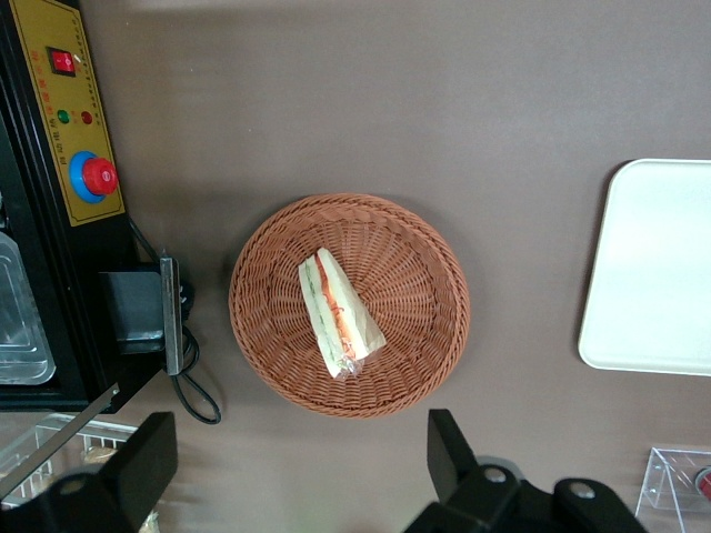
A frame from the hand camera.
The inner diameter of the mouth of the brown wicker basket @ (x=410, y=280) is 27 cm.
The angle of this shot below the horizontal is 72°.
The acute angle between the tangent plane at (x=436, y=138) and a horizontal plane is 0°.
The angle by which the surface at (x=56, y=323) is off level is 1°.
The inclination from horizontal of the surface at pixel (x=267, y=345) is 57°.
